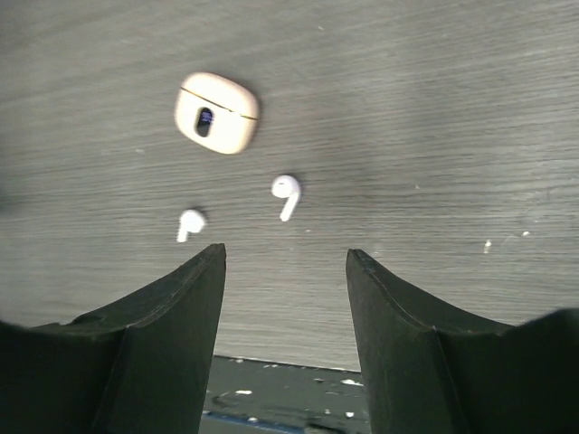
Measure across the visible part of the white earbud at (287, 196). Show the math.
Actual size ≈ 2.5 cm
Edge pixels: (281, 175), (292, 210)
Size in the image = √((292 - 281)² + (210 - 175)²) = 37 px
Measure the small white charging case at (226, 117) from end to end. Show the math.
Actual size ≈ 5.3 cm
Edge pixels: (179, 94), (253, 131)
Size in the image = √((253 - 179)² + (131 - 94)²) = 83 px
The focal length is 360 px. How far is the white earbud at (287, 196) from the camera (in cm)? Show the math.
Depth = focal length · actual size / size in the image = 360 · 2.5 / 37 = 24.3 cm
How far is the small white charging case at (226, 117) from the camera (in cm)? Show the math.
Depth = focal length · actual size / size in the image = 360 · 5.3 / 83 = 23.0 cm
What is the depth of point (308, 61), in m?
0.216
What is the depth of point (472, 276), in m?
0.215
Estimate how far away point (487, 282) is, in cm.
21.3
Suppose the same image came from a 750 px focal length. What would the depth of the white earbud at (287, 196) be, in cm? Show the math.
Depth = focal length · actual size / size in the image = 750 · 2.5 / 37 = 50.7 cm
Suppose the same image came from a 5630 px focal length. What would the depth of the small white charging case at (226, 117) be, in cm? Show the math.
Depth = focal length · actual size / size in the image = 5630 · 5.3 / 83 = 359.5 cm
